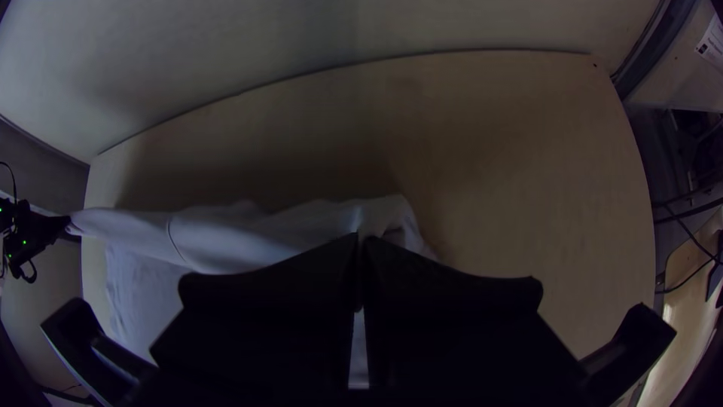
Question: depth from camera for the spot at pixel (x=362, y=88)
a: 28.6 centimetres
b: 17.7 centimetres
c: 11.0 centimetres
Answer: a

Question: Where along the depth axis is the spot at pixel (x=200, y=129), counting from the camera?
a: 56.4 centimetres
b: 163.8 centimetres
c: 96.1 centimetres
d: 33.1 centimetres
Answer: d

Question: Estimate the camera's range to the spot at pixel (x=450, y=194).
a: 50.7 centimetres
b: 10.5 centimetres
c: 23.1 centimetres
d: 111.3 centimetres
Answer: c

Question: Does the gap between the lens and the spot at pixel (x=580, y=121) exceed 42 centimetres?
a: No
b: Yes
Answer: a

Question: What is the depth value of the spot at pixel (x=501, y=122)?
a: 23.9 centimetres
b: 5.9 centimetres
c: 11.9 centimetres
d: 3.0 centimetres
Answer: a

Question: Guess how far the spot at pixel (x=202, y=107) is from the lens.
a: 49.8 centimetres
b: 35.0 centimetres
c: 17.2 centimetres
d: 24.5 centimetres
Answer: b

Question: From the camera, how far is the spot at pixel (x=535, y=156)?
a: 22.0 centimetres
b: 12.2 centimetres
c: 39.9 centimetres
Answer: a

